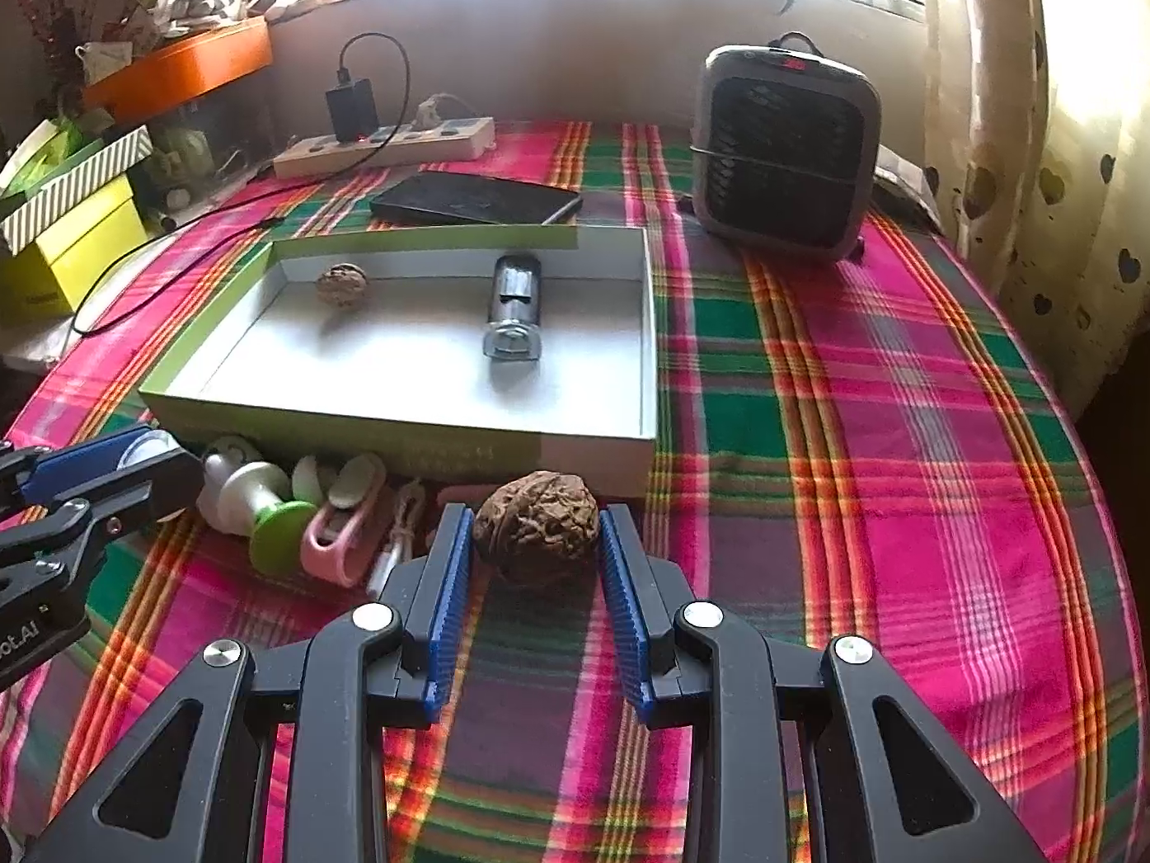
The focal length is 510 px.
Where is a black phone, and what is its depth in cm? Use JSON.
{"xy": [435, 197], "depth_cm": 37.0}
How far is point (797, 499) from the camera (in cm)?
17.6
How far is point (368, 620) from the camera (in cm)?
7.6
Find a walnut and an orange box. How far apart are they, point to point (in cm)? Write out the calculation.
Walnut: pixel (536, 529), depth: about 10.6 cm
Orange box: pixel (193, 67), depth: about 39.8 cm
Difference in the image plane: about 56.1 cm
Depth difference = 39.8 - 10.6 = 29.2 cm
Straight-line distance = sqrt(difference in the image plane^2 + depth difference^2) = sqrt(56.1^2 + 29.2^2) = 63.2 cm
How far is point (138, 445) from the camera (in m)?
0.13
